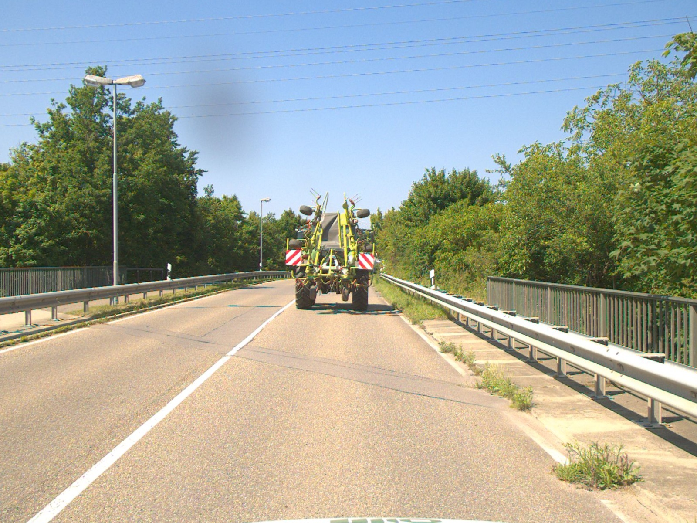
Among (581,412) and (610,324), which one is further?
(610,324)

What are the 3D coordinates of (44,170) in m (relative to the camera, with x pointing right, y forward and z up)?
(-14.12, 32.67, 4.01)

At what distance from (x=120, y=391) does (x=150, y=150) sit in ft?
99.9

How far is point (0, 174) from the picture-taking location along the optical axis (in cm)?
3080

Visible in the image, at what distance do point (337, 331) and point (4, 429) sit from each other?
31.4ft

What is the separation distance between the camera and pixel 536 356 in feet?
33.9

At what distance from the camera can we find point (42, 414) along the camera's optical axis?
6939 mm

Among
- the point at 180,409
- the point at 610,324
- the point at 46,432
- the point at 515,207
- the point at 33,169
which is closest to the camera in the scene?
the point at 46,432

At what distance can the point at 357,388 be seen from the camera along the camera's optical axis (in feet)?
27.4

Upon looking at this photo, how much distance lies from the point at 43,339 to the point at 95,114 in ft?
76.6

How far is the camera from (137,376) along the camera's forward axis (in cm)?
910

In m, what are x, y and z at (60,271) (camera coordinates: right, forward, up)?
(-10.87, 26.53, -0.37)

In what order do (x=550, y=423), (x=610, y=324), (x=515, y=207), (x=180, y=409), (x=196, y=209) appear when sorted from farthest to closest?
(x=196, y=209), (x=515, y=207), (x=610, y=324), (x=180, y=409), (x=550, y=423)

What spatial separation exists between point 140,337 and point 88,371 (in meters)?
4.16

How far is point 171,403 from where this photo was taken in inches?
290

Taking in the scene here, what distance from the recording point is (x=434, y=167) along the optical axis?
41.5m

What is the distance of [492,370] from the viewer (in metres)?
8.66

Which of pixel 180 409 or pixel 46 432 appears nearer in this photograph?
pixel 46 432

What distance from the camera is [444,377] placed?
963 centimetres

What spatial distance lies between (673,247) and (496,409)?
9.83 feet

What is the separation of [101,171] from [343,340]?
21.7 m

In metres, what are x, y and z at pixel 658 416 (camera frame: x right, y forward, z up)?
(2.77, 6.29, -1.32)

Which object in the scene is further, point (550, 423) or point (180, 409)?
point (180, 409)
